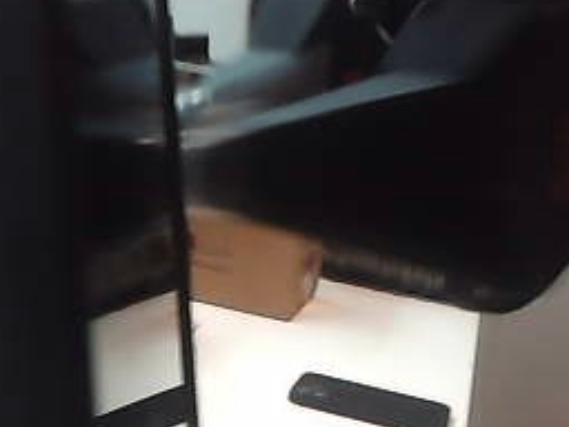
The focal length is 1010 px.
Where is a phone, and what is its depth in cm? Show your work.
Pixel: (396, 412)
Endpoints: (294, 385), (449, 424)
Size in pixels = √((449 − 294)² + (424 − 385)²) = 160 px
Real size ≈ 16.6 cm
Depth = focal length × real size / size in pixels = 1010 × 16.6 / 160 = 104.8 cm
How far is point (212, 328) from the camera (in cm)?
125.6
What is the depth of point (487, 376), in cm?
230.5
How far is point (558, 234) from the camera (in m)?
0.209
